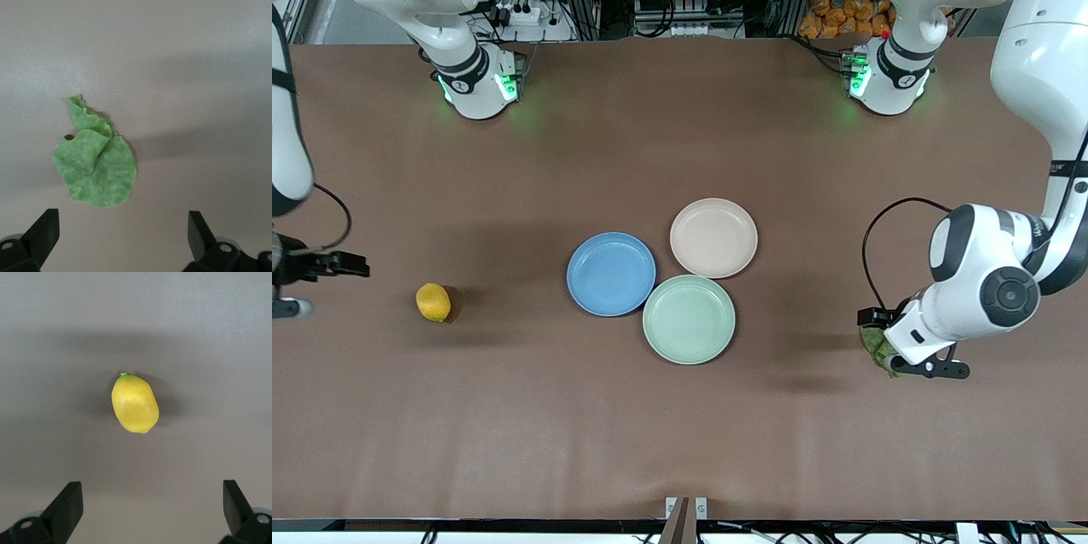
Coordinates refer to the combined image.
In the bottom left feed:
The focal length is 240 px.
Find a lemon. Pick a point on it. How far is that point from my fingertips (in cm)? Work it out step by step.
Where the fingertips would meet: pixel (153, 483), depth ≈ 16.4 cm
Lemon: pixel (135, 403), depth ≈ 32.6 cm
Ahead = object depth − fingertip depth = 32.6 − 16.4 = 16.2 cm
Right of the fingertips ≈ -3.5 cm
Down from the fingertips ≈ -5.1 cm
Total distance = √(ahead² + right² + down²) = √(16.2² + (-3.5)² + (-5.1)²) = 17.3 cm
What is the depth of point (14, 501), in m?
0.444
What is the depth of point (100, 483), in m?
0.427
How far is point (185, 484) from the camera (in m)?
0.424
